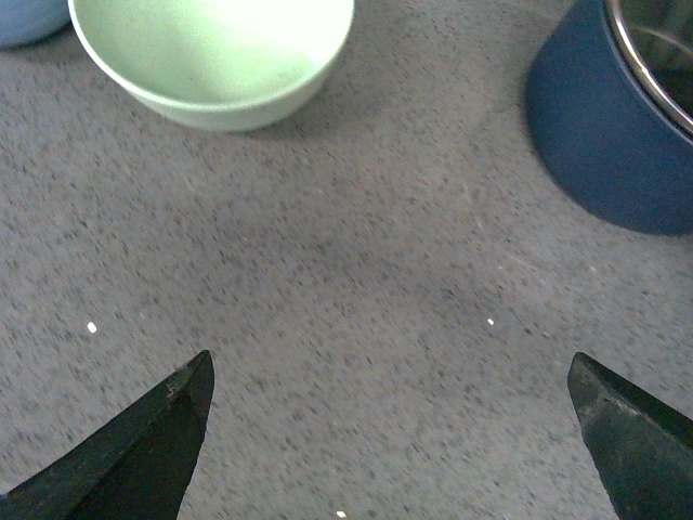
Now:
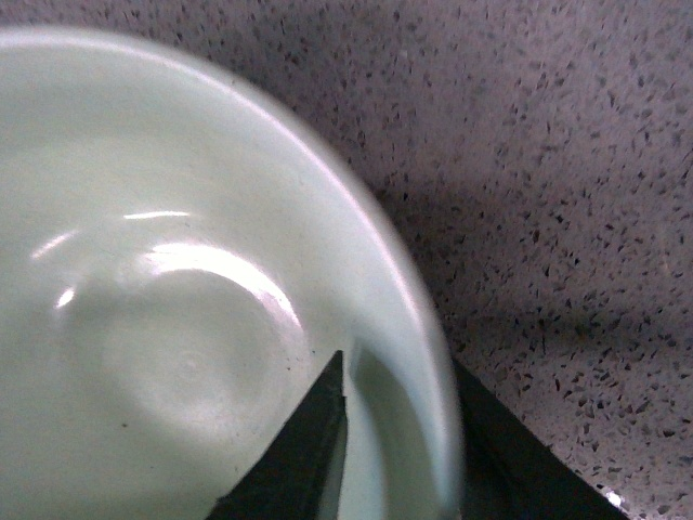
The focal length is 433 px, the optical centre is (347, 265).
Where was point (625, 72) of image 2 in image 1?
[440, 19]
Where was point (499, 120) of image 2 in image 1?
[392, 18]
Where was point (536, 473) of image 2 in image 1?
on the gripper
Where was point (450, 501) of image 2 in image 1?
on the gripper
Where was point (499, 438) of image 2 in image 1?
on the gripper
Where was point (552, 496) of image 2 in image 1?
on the gripper
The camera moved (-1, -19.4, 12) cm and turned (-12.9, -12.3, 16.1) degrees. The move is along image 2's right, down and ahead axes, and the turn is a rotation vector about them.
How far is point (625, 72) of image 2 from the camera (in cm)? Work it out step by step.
In image 1: (440, 19)
Lens distortion: small
Without the rotation = (440, 19) rotated by (12.9, 12.3, -16.1) degrees = (462, -190)
Parallax in y = -190 − 72 = -262 px
Pixels from centre = -190 − 265 = -455 px
Depth = (focal length × move down − pixels from centre × move ahead) ÷ parallax = (433 × (-19.4) − (-455) × 12) ÷ (-262) = (-8400.2 − (-5460)) ÷ (-262) = -2940.2 ÷ (-262) = 11.2 cm
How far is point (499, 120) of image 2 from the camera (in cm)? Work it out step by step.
In image 1: (392, 18)
Lens distortion: small
Without the rotation = (392, 18) rotated by (12.9, 12.3, -16.1) degrees = (403, -162)
Parallax in y = -162 − 120 = -282 px
Pixels from centre = -162 − 265 = -427 px
Depth = (focal length × move down − pixels from centre × move ahead) ÷ parallax = (433 × (-19.4) − (-427) × 12) ÷ (-282) = (-8400.2 − (-5124)) ÷ (-282) = -3276.2 ÷ (-282) = 11.6 cm
